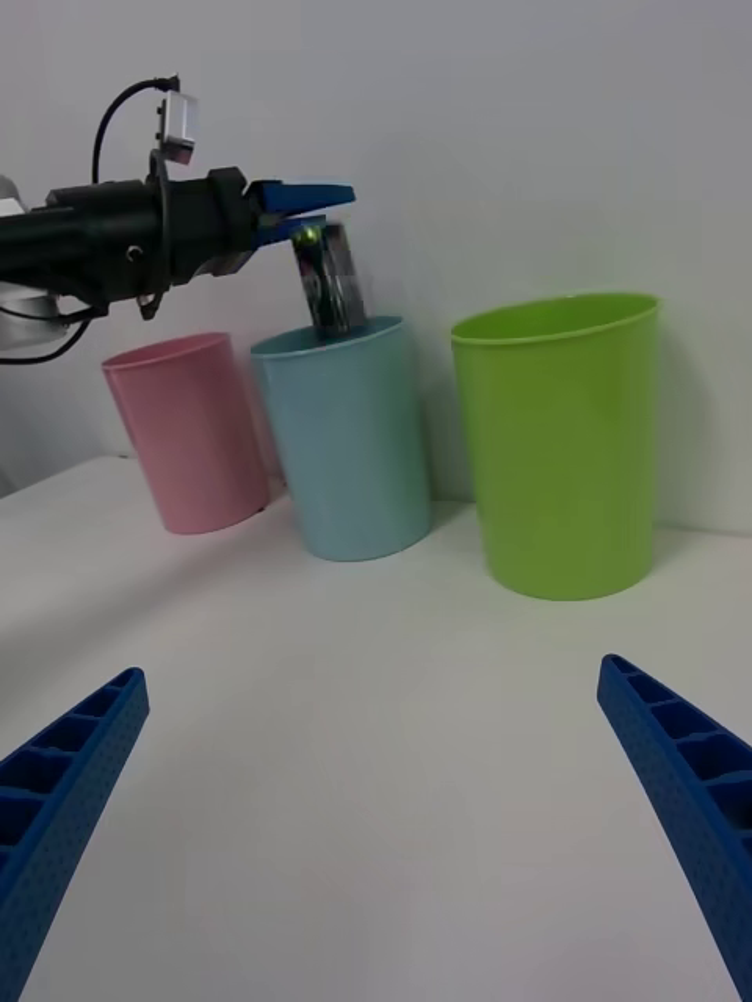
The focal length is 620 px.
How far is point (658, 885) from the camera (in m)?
0.288
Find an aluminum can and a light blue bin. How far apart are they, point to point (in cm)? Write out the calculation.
Aluminum can: pixel (326, 281), depth: about 54.0 cm
Light blue bin: pixel (350, 446), depth: about 54.1 cm
Difference in the image plane: about 14.7 cm
Depth difference = 54.1 - 54.0 = 0.1 cm
Straight-line distance = sqrt(difference in the image plane^2 + depth difference^2) = sqrt(14.7^2 + 0.1^2) = 14.7 cm
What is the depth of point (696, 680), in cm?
38.6
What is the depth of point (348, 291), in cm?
55.1
